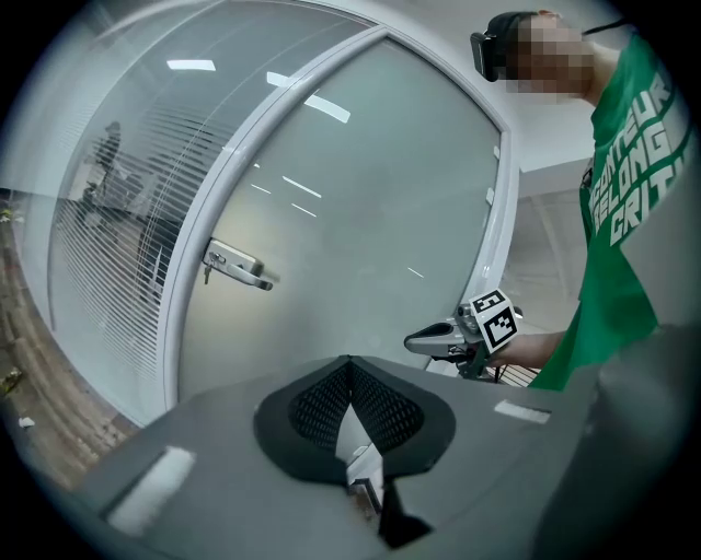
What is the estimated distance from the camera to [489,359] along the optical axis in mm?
215

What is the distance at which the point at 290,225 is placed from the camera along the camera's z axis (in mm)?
416

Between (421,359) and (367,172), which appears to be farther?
(421,359)

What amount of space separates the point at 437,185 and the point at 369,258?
1.235 ft

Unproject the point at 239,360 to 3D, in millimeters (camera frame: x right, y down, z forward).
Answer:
(-342, 257, 423)

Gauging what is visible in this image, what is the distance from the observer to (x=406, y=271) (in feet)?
1.707

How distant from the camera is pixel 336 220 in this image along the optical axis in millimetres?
444

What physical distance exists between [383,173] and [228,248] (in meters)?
0.498

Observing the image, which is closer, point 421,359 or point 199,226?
point 199,226

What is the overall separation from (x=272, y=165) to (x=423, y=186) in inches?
18.73

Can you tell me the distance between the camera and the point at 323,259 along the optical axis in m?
0.450

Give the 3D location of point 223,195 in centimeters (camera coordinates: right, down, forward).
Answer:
(-33.1, -21.6, 34.6)

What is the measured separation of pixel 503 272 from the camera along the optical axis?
0.595 metres

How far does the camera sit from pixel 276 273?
42.4cm

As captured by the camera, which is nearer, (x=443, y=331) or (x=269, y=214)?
(x=443, y=331)

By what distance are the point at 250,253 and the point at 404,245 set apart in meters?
0.454

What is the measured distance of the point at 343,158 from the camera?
419 millimetres
